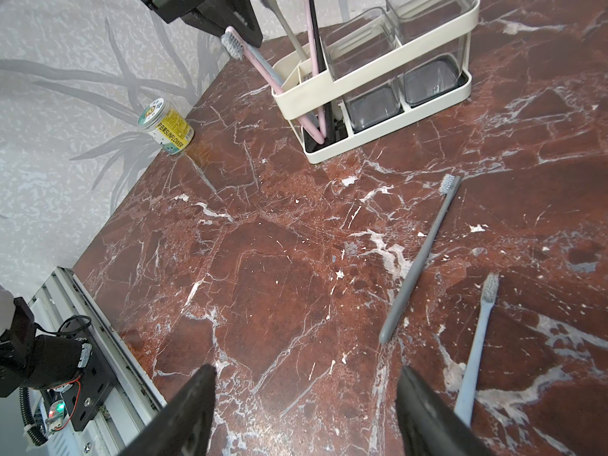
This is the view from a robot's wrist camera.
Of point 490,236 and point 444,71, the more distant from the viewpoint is point 444,71.
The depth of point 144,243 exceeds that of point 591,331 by 12 inches.
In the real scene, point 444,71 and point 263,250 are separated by 12 inches, point to point.
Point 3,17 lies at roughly 18 inches from the camera.
